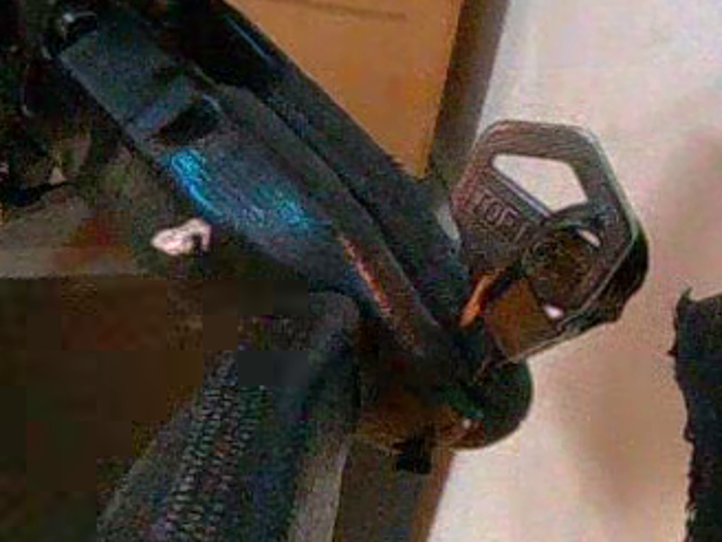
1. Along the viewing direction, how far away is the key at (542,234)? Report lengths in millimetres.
~95 millimetres
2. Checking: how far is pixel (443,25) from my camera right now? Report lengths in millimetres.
~585 millimetres
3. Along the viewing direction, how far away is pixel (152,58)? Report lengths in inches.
~4.5 inches
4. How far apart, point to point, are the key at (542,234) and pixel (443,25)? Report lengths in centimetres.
~51.7 centimetres
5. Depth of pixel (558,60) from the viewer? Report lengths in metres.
~0.530 metres
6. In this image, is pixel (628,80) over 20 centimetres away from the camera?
Yes
